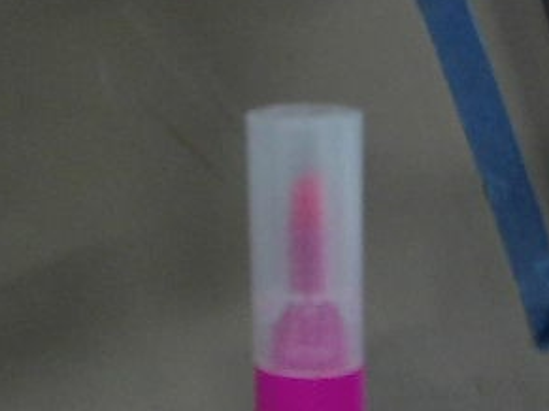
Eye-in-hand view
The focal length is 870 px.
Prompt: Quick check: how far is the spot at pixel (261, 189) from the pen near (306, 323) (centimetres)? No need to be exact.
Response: Around 2 cm, point to point.

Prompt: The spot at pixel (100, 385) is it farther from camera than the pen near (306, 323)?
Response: yep

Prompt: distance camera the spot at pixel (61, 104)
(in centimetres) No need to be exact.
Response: Looks like 17 cm.

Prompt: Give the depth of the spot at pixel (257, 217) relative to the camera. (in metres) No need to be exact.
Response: 0.14 m, roughly.

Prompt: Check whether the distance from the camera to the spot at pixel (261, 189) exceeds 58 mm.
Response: yep

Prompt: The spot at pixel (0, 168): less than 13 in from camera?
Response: yep

